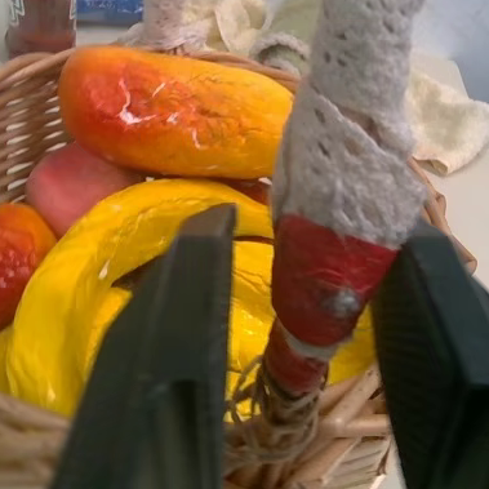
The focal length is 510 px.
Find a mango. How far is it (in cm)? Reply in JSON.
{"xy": [151, 112], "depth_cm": 20.1}
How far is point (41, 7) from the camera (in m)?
0.364
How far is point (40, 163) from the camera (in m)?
0.217
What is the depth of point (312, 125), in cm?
6.8
